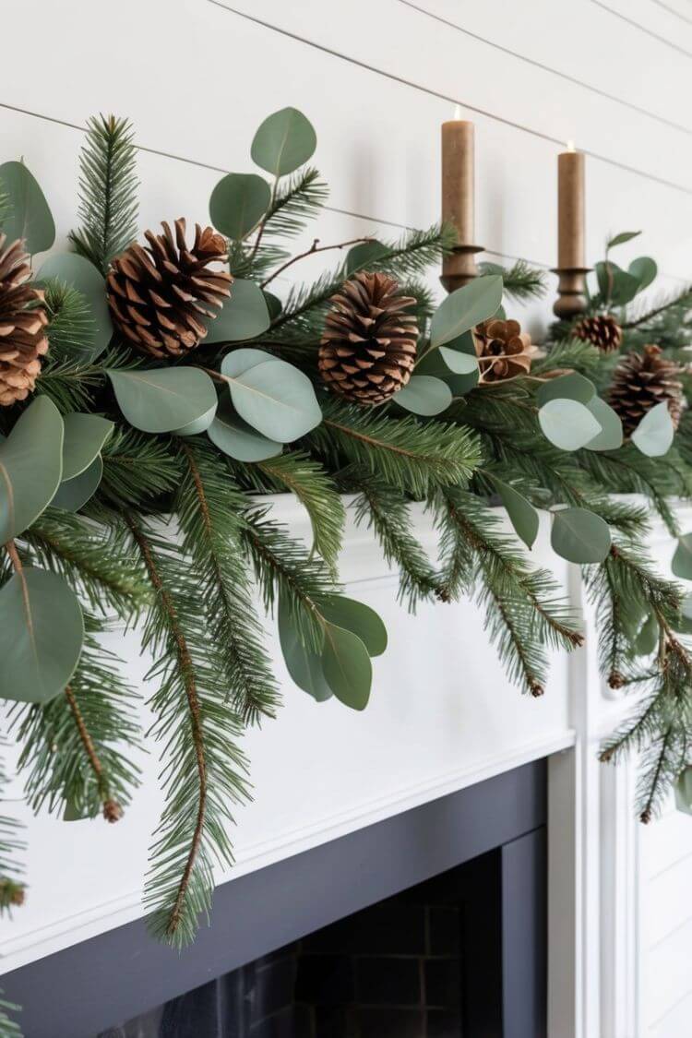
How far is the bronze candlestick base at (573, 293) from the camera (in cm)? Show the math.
Edges: (572, 266), (569, 320)
Actual size ≈ 6.6 cm
Apparent size = √((572 - 569)² + (320 - 266)²) = 54 px
Focal length ≈ 870 px
Depth = focal length · actual size / apparent size = 870 · 6.6 / 54 = 106.3 cm
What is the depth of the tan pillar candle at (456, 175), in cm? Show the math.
Edges: (458, 119), (458, 246)
Actual size ≈ 12.6 cm
Apparent size = 246 - 119 = 127 px
Depth = focal length · actual size / apparent size = 870 · 12.6 / 127 = 86.3 cm
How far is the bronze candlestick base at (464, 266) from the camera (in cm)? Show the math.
Edges: (455, 245), (454, 290)
Actual size ≈ 4.5 cm
Apparent size = √((455 - 454)² + (290 - 245)²) = 45 px
Depth = focal length · actual size / apparent size = 870 · 4.5 / 45 = 87.0 cm
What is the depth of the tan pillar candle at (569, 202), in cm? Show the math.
Edges: (571, 150), (571, 269)
Actual size ≈ 14.0 cm
Apparent size = 269 - 150 = 119 px
Depth = focal length · actual size / apparent size = 870 · 14.0 / 119 = 102.4 cm
